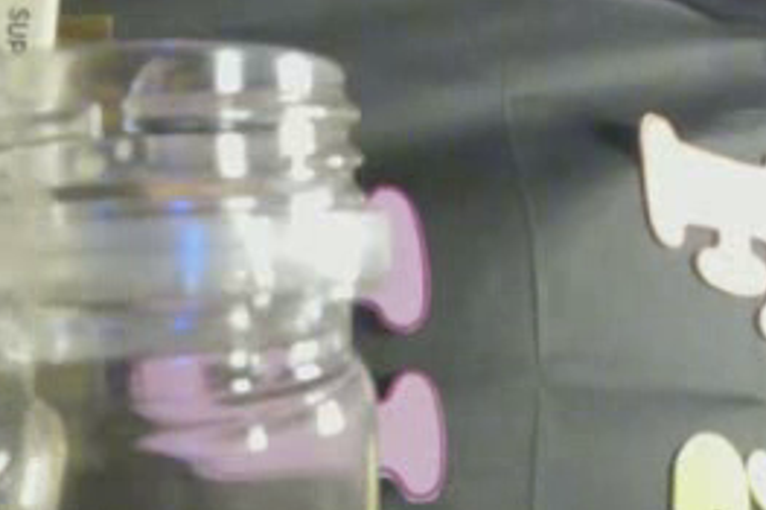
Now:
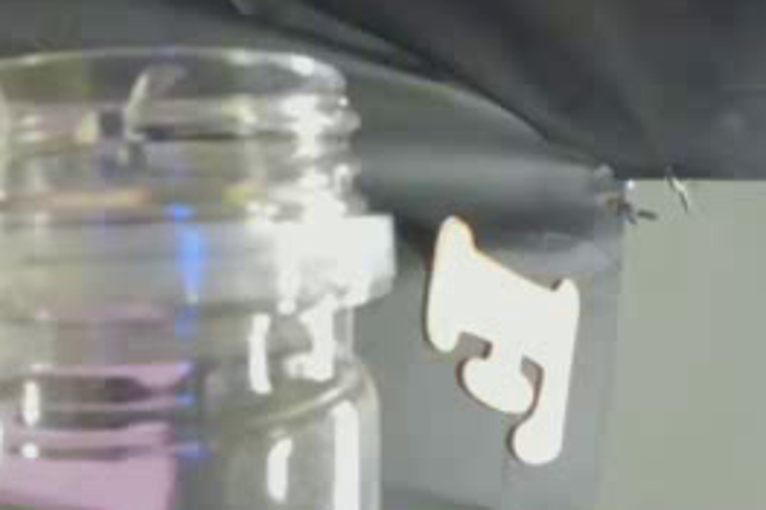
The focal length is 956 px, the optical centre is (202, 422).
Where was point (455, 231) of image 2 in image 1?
[655, 126]
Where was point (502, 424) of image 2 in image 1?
[745, 308]
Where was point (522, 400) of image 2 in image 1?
[759, 281]
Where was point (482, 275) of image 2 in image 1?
[691, 164]
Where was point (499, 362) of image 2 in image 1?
[729, 247]
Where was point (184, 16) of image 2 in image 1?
out of view
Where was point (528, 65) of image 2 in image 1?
out of view
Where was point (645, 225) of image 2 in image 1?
out of view
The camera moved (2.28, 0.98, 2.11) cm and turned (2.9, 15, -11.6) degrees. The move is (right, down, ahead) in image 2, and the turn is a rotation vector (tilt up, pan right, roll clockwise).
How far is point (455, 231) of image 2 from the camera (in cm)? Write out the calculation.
In image 1: (655, 126)
Lens distortion: too large to triangulate
Depth ≈ 123.0 cm
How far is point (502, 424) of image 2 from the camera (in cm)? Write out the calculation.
In image 1: (745, 308)
Lens distortion: too large to triangulate
Depth ≈ 128.5 cm
